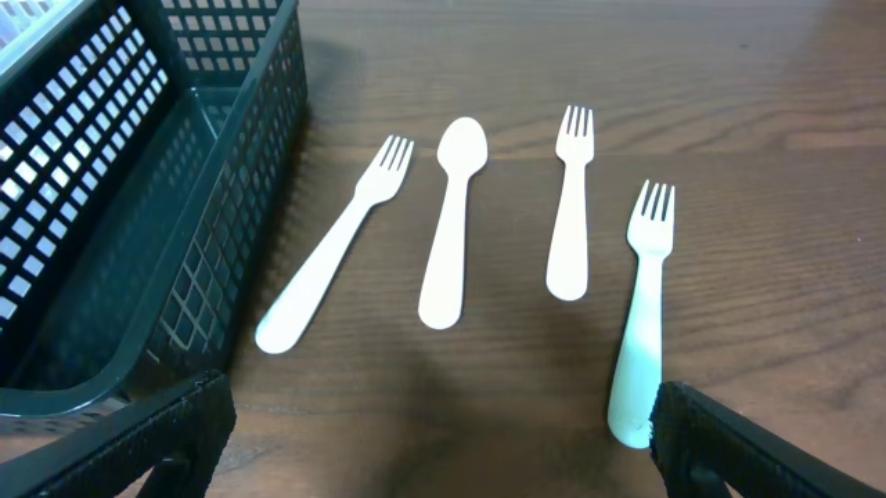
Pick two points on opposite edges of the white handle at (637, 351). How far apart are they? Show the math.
Real size ≈ 2.0 cm
Edges: (620, 348), (661, 355)
Size in the image = √((661 - 620)² + (355 - 348)²) = 42 px
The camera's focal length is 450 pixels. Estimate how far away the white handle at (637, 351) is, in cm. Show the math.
Depth = focal length · real size / size in the image = 450 · 2.0 / 42 = 21.4 cm
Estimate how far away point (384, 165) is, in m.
0.31
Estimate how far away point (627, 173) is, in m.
0.30
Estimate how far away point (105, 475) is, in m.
0.06
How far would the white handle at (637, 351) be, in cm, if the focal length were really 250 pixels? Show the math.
Depth = focal length · real size / size in the image = 250 · 2.0 / 42 = 11.9 cm
